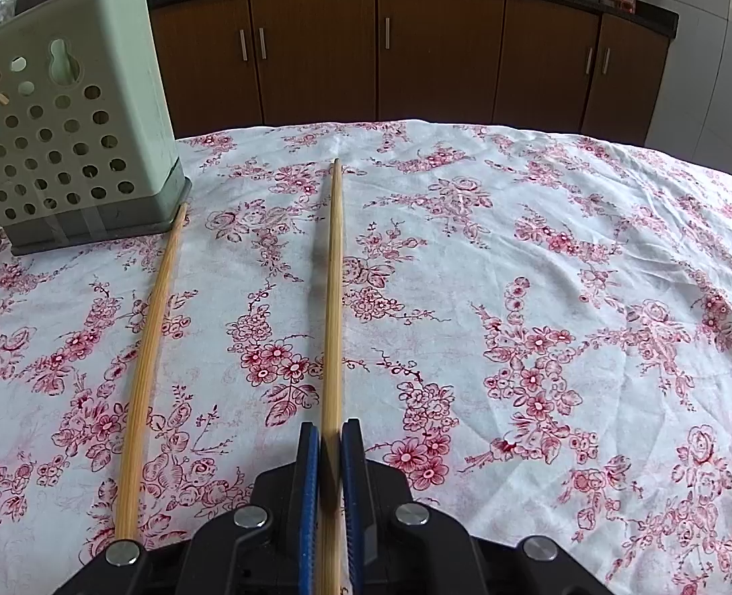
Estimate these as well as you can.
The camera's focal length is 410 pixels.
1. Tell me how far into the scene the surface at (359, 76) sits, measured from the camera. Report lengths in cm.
122.4
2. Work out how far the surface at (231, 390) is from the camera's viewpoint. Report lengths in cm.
14.2
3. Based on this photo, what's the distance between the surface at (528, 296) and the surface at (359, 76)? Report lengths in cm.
126.9
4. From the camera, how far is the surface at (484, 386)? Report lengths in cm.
14.6
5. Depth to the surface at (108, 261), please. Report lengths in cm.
19.6
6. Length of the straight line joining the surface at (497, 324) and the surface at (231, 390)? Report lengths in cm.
11.0
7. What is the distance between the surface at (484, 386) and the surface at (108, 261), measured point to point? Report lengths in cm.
19.9
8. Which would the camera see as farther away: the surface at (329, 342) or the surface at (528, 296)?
surface at (528, 296)
